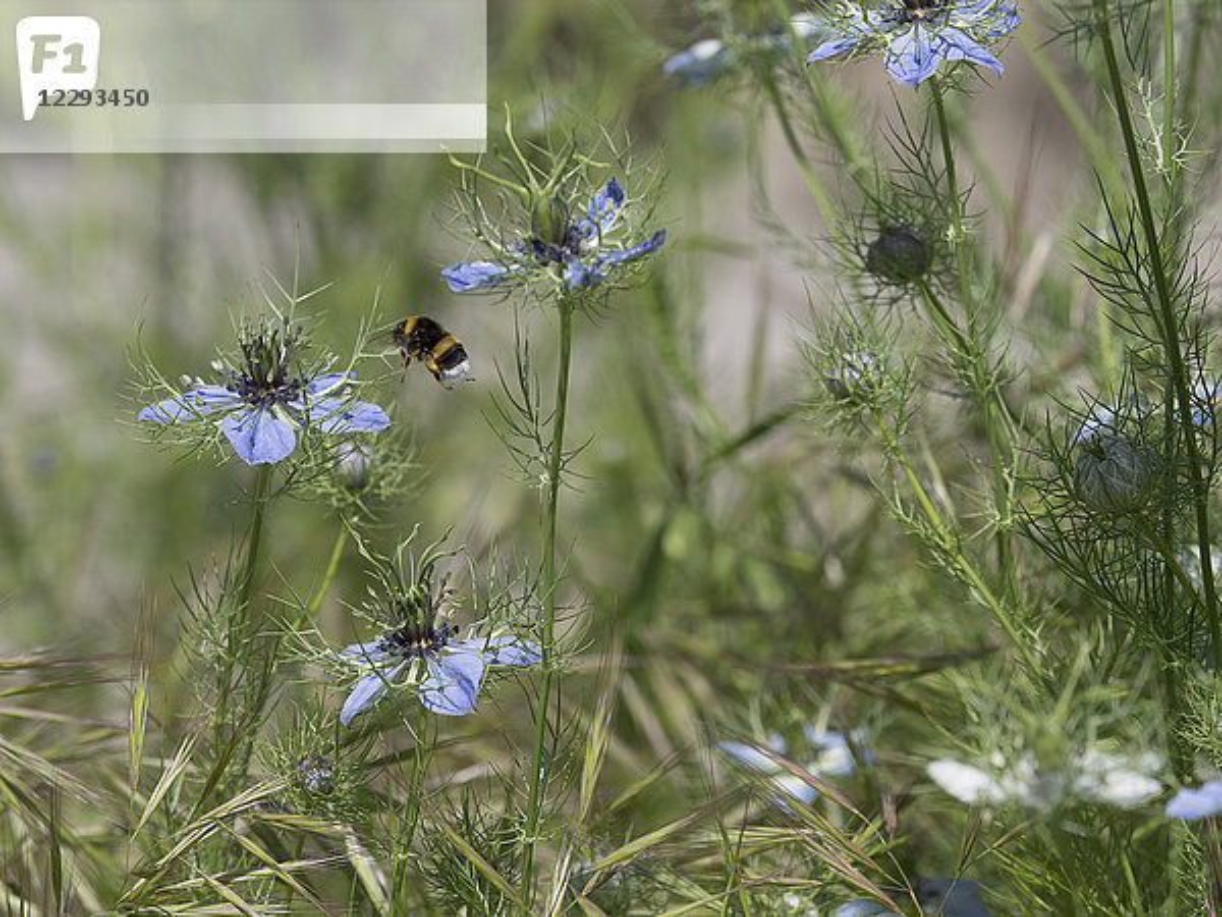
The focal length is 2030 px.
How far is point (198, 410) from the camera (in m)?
0.35
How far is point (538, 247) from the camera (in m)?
0.33
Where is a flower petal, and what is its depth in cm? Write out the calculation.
Position in the image: (192, 404)
Opposite edges: (137, 416), (239, 396)
Span in pixels = √((239 - 137)² + (416 - 396)²) = 104 px
True span ≈ 1.8 cm
Depth = focal length × true span / span in pixels = 2030 × 1.8 / 104 = 35.1 cm
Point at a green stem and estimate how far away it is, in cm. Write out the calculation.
Position in the image: (546, 598)
Opposite edges: (526, 899), (567, 296)
Span in pixels = √((567 - 526)² + (899 - 296)²) = 604 px
True span ≈ 9.5 cm
Depth = focal length × true span / span in pixels = 2030 × 9.5 / 604 = 31.9 cm
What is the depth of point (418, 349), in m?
0.38
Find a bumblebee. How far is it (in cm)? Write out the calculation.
Position in the image: (432, 349)
Opposite edges: (396, 325), (465, 375)
Span in pixels = √((465 - 396)² + (375 - 325)²) = 85 px
True span ≈ 1.6 cm
Depth = focal length × true span / span in pixels = 2030 × 1.6 / 85 = 38.2 cm
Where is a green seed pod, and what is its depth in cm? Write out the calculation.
Position in the image: (1115, 475)
Opposite edges: (1074, 481), (1155, 467)
Span in pixels = √((1155 - 1074)² + (481 - 467)²) = 82 px
True span ≈ 1.4 cm
Depth = focal length × true span / span in pixels = 2030 × 1.4 / 82 = 34.7 cm
